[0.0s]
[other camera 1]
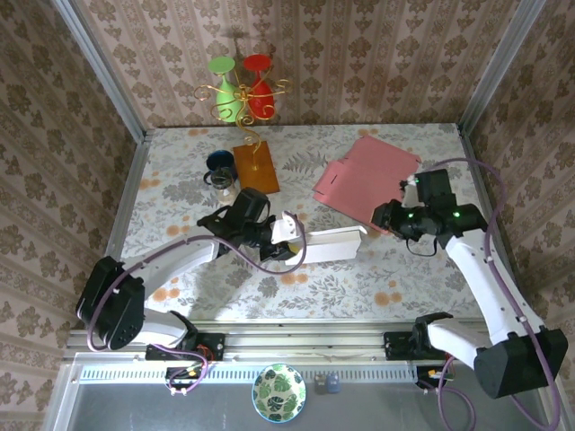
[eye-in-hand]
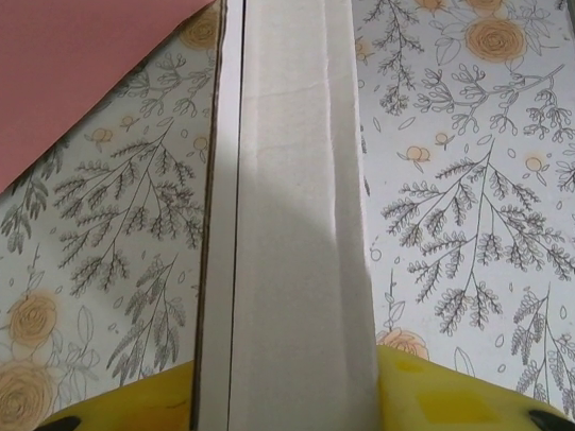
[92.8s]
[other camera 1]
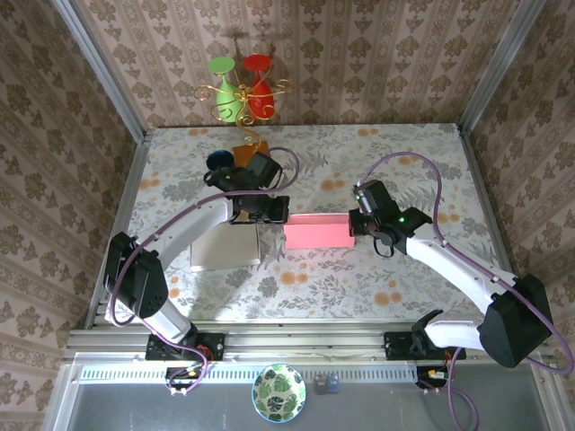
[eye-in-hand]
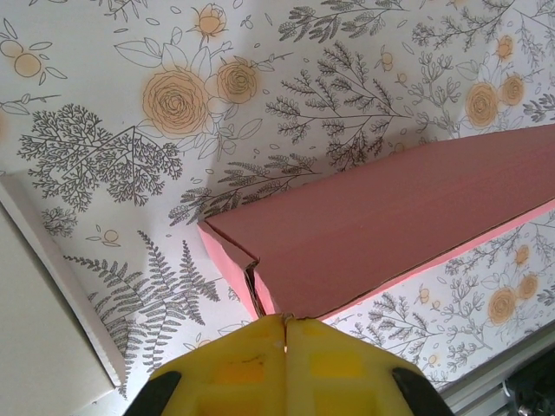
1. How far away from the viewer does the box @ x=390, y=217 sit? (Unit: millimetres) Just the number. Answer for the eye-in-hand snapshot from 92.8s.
137
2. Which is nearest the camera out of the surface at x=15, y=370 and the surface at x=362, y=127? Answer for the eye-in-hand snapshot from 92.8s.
surface at x=15, y=370
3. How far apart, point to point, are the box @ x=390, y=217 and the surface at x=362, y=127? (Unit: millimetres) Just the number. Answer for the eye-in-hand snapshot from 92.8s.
139
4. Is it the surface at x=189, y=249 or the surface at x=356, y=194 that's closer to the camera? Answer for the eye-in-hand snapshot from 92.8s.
surface at x=356, y=194
